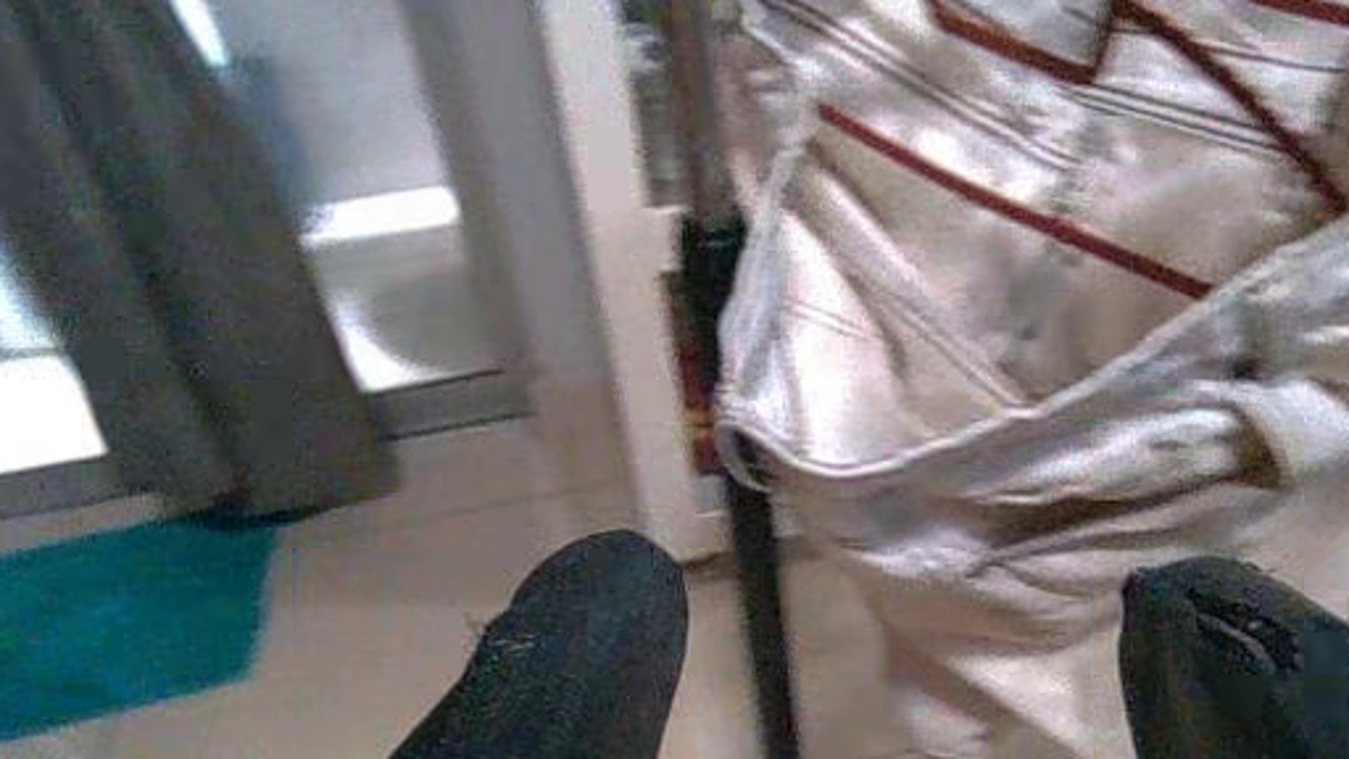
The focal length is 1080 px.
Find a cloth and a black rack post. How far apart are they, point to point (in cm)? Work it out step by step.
Cloth: pixel (999, 425), depth ~ 35.7 cm
Black rack post: pixel (696, 72), depth ~ 36.5 cm
Difference across the image ~ 15.8 cm
Depth difference = 36.5 - 35.7 = 0.8 cm
Total distance = sqrt(difference across the image**2 + depth difference**2) = sqrt(15.8**2 + 0.8**2) = 15.8 cm
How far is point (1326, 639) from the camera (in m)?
0.079
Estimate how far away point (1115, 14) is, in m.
0.440
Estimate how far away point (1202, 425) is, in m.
0.391
